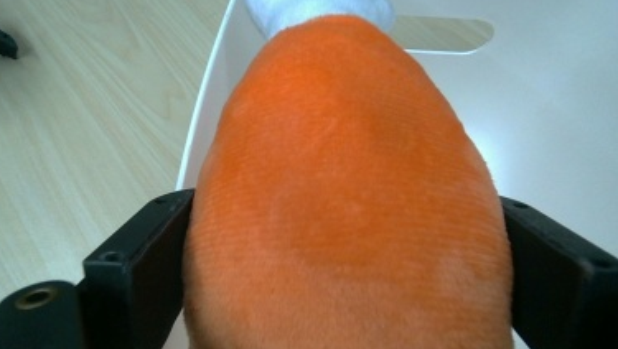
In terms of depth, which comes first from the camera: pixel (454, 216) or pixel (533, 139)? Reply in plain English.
Pixel (454, 216) is nearer.
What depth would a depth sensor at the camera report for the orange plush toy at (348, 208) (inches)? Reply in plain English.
It's 2.5 inches away.
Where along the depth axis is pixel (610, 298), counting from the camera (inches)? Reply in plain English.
Depth: 2.5 inches.
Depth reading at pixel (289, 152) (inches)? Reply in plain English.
Around 2.7 inches.
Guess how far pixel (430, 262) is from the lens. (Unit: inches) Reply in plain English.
2.4 inches or so.
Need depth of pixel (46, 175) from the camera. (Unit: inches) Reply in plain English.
It's roughly 10.7 inches from the lens.
